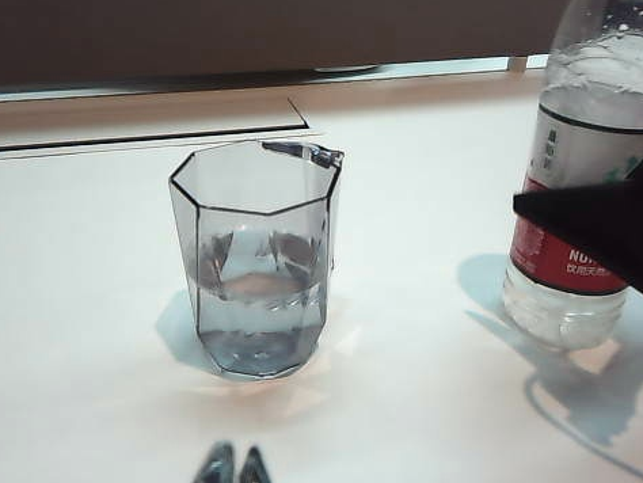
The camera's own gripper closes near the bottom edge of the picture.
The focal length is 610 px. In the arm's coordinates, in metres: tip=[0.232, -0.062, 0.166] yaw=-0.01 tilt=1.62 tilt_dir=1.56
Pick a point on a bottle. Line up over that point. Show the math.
Bottle: pixel (623, 56)
Spot straight below the gripper: below the picture
Gap right in the picture ≈ 0.148 m
Gap up in the picture ≈ 0.207 m
Picture right, in the arm's axes = (cos(yaw), sin(yaw)) = (cos(-0.01), sin(-0.01)) = (1.000, -0.010)
Picture up, in the arm's axes = (-sin(yaw), cos(yaw)) = (0.010, 1.000)
Move = gap right · picture right + gap up · picture up = 0.148 · (1.000, -0.010) + 0.207 · (0.010, 1.000) = (0.150, 0.206) m
Target = tip + move = (0.232, -0.062) + (0.150, 0.206) = (0.382, 0.144) m
Length of the move = √(0.150² + 0.206²) = 0.255 m
Lined up before moving (within 0.02 m)? 0.255 ≥ 0.02, so no
